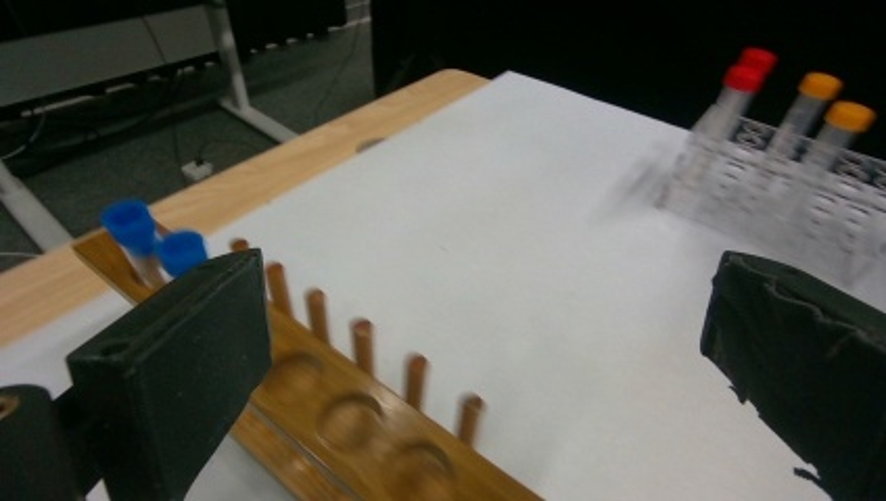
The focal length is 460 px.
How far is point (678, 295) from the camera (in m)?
0.333
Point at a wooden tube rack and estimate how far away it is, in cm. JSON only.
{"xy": [343, 437], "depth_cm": 15.5}
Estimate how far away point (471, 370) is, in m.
0.276
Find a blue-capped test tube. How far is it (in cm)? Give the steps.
Position in the image: (128, 220)
Edges: (116, 203), (160, 267)
Size in pixels = sqrt((160 - 116)**2 + (267 - 203)**2) = 78 px
Physical size ~ 3.0 cm
Depth = focal length * physical size / size in pixels = 460 * 3.0 / 78 = 17.7 cm
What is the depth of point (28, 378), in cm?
25.4
